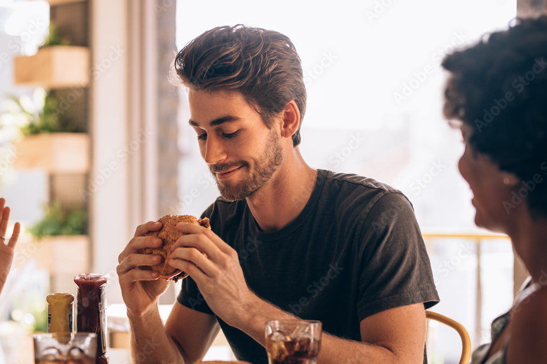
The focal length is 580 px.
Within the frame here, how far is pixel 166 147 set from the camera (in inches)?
152

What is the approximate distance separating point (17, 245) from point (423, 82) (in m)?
2.68

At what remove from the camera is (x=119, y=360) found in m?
1.52

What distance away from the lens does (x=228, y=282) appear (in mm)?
1252

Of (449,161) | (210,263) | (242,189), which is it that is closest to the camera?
(210,263)

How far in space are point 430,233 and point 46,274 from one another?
2581 millimetres

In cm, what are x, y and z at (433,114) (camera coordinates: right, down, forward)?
(93, -39, 340)

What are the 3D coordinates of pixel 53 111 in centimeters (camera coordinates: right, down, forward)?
(-144, -46, 376)

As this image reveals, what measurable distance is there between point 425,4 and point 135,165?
2.04 m

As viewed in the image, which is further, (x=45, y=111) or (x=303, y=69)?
(x=45, y=111)

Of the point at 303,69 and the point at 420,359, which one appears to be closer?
the point at 420,359

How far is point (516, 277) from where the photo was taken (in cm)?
263

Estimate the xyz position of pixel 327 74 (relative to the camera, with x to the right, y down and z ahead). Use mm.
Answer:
(306, -612, 3326)

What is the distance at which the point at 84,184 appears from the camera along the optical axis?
375 centimetres

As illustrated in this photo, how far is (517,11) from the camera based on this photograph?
2.64 meters

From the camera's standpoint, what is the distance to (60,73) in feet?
11.9

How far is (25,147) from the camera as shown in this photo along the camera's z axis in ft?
12.2

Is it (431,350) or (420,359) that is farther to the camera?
(431,350)

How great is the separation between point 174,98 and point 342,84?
1.16m

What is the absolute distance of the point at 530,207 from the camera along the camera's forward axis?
2.76 feet

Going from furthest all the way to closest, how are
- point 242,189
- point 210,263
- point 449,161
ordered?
point 449,161 > point 242,189 > point 210,263

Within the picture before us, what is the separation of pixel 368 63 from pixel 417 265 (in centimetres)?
206

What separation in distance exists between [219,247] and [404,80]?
7.22ft
